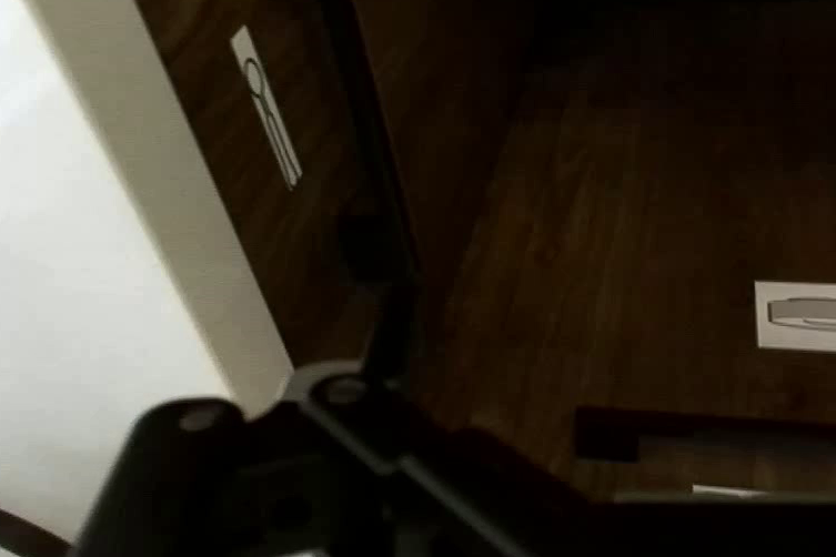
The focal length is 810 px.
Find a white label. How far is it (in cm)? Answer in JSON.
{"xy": [241, 42], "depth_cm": 30.8}
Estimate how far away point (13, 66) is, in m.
0.22
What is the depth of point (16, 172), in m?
0.24
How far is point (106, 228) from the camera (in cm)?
25.3
